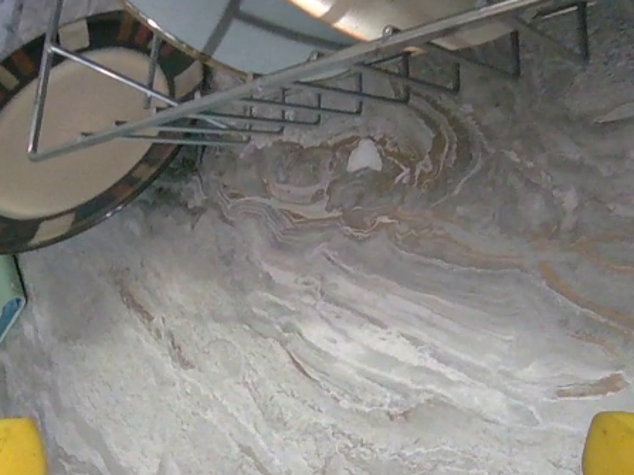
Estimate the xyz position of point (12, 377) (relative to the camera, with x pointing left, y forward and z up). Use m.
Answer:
(0.266, 0.477, -0.122)

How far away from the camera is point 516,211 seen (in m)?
0.232

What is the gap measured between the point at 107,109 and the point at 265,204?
18.6 cm

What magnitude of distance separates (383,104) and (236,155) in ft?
0.355

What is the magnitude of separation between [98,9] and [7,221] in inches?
10.09

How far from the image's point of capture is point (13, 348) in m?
0.486

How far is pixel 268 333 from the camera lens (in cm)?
30.3

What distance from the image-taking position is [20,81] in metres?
0.445

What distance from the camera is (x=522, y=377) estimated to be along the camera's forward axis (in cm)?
21.7

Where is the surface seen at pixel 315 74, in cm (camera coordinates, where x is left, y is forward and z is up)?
(0.0, 16.3, 4.8)

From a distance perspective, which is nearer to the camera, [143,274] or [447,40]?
[447,40]

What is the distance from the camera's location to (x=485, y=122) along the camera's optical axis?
0.249 m

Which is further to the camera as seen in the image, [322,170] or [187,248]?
[187,248]

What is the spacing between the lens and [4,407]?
1.558ft

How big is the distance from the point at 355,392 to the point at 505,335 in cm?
7.7

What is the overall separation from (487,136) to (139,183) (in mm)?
210

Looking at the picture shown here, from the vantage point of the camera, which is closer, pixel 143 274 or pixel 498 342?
pixel 498 342

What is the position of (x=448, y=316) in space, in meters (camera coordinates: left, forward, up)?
(-0.057, 0.241, -0.034)

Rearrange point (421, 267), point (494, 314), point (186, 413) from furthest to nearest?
1. point (186, 413)
2. point (421, 267)
3. point (494, 314)

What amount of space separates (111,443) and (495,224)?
0.957 feet

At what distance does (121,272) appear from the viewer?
404 mm

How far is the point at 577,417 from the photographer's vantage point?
20.2cm

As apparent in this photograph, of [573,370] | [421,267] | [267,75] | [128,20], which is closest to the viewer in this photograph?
[267,75]
